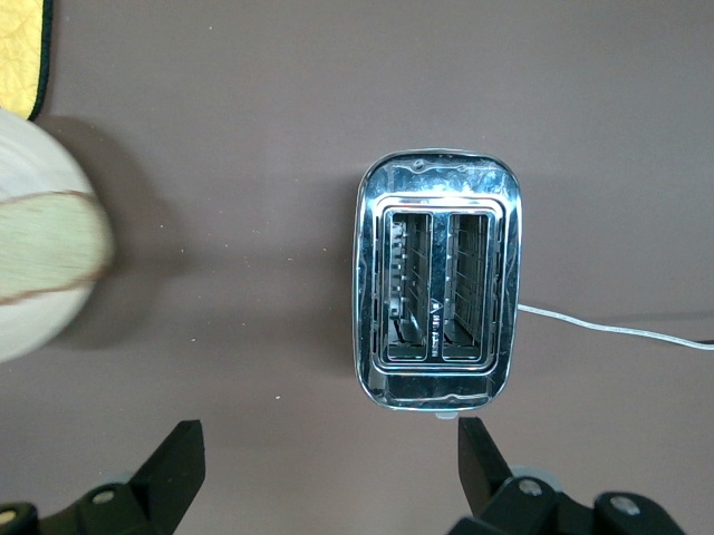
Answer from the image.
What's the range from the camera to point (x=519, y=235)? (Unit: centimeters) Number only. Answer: 39.7
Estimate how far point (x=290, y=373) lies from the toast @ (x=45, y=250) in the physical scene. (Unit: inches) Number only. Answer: 14.0
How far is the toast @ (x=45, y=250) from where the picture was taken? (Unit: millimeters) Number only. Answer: 552
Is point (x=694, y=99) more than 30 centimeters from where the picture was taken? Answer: Yes
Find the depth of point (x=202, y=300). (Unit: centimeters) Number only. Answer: 58.0
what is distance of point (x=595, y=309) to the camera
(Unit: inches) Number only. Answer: 23.0
